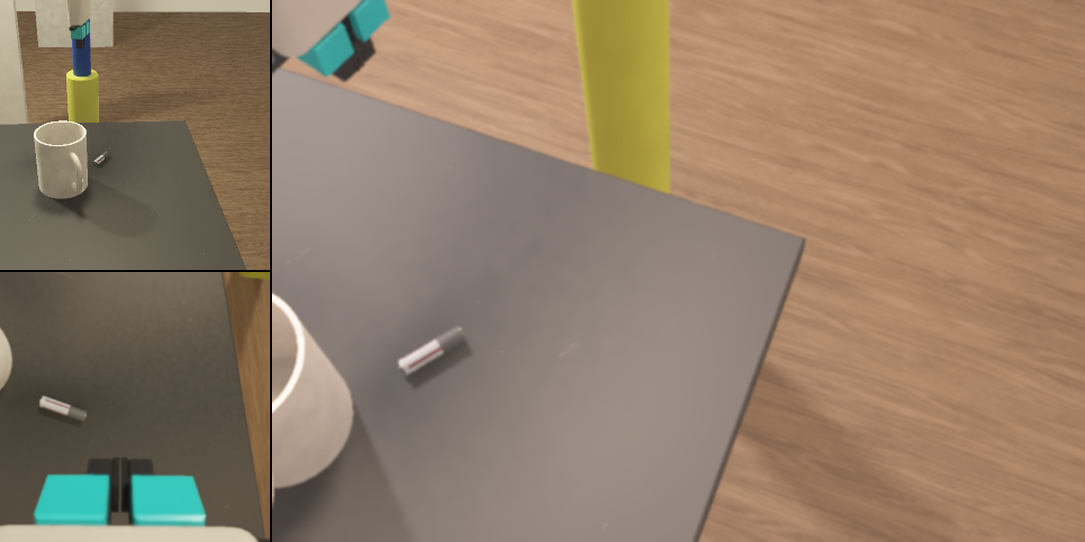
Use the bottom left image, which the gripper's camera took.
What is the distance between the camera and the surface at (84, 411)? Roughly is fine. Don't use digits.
thirty-six centimetres
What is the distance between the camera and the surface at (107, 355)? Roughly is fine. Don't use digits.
thirty-five centimetres
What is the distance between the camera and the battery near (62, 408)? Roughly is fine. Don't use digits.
thirty-five centimetres
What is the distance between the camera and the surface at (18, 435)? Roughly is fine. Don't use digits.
thirty-seven centimetres
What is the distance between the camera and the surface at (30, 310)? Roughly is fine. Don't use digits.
thirty-three centimetres
